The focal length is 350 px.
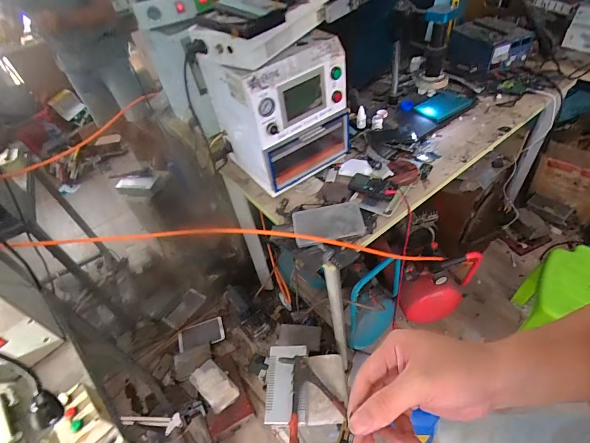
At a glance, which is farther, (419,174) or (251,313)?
(251,313)

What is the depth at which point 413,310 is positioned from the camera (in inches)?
49.81

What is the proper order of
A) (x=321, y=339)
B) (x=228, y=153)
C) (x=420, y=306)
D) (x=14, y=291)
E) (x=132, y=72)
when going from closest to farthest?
(x=14, y=291)
(x=228, y=153)
(x=420, y=306)
(x=321, y=339)
(x=132, y=72)

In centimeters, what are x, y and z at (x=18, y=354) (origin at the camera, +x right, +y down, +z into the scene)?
(-58.1, 27.8, 72.5)

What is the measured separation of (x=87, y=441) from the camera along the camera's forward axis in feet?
2.09

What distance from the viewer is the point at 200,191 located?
1.72m

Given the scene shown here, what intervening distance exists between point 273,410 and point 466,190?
43.20 inches

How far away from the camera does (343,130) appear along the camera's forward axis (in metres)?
0.98

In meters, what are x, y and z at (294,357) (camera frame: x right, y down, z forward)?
(-0.003, 0.393, 1.001)

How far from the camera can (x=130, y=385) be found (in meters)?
1.43

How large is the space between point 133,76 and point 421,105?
5.346ft

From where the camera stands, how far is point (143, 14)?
1.09 m

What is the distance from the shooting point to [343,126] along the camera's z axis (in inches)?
38.21

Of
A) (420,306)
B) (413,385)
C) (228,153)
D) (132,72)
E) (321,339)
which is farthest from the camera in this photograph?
(132,72)

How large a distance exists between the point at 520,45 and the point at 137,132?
6.872ft

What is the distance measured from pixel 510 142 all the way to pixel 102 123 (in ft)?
7.91

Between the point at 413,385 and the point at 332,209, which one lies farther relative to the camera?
the point at 332,209

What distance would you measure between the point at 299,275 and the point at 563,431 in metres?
1.02

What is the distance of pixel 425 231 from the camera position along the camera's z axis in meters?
1.21

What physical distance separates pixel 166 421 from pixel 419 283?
3.308ft

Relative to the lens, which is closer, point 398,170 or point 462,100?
point 398,170

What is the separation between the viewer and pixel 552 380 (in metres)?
0.30

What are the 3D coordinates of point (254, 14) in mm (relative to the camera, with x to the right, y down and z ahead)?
(-85, -439, 731)
